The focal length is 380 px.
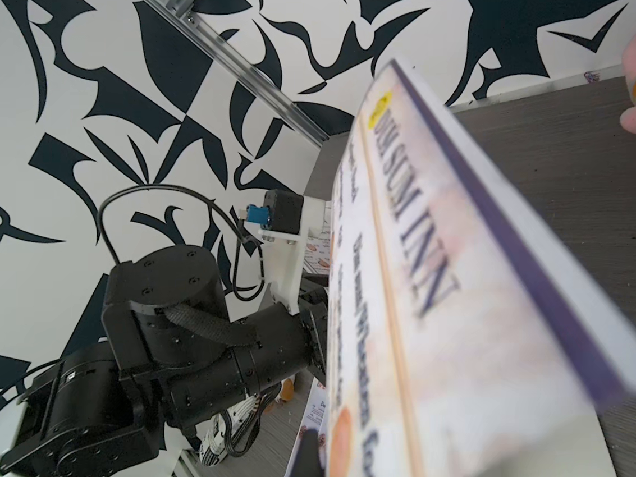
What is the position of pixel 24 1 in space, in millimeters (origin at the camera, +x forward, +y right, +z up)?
(614, -460, 348)

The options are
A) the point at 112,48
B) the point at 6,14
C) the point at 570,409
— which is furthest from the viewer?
the point at 112,48

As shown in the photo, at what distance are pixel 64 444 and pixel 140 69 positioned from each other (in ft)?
2.117

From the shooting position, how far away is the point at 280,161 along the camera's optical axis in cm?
90.8

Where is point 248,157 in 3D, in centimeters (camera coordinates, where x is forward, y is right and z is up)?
(86.1, -15.4, 17.0)

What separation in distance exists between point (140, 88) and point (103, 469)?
0.636 m

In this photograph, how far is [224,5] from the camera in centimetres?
69.1

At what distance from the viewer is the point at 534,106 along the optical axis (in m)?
0.515

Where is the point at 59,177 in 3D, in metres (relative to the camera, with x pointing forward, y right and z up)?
(0.653, -0.431, 0.096)

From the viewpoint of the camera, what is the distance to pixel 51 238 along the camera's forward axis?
2.137ft

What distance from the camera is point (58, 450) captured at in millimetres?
257

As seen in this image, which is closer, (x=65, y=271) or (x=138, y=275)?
(x=138, y=275)

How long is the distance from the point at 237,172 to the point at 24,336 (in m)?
0.461

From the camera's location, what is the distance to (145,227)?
73.9 centimetres

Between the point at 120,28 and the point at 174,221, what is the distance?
33.7 centimetres

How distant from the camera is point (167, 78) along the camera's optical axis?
29.41 inches

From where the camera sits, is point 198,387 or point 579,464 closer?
point 198,387

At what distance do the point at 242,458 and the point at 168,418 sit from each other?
44.4cm

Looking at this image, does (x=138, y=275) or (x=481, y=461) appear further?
(x=138, y=275)

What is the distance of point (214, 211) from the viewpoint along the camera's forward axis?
82.1 centimetres

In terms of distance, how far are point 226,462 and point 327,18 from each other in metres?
0.739

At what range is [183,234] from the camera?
784 mm

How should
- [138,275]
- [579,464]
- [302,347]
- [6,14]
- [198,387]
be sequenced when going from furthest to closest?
1. [6,14]
2. [579,464]
3. [302,347]
4. [198,387]
5. [138,275]
